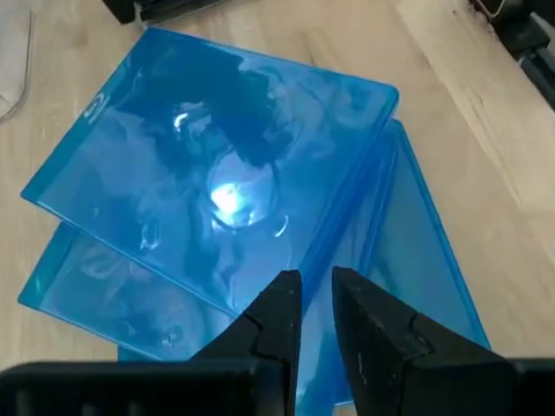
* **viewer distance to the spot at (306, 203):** 18 centimeters.
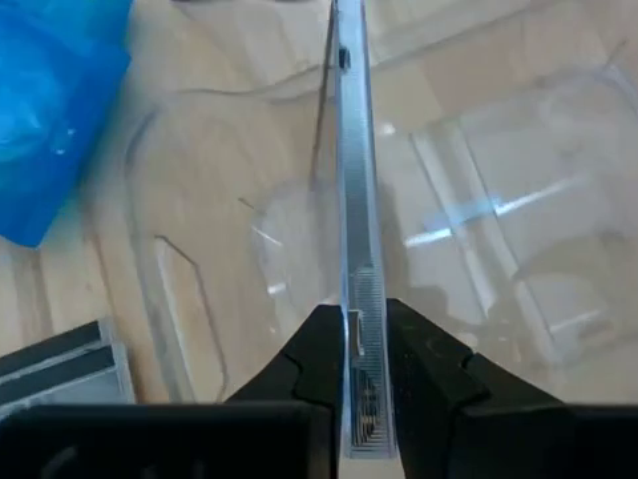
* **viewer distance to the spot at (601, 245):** 23 centimeters.
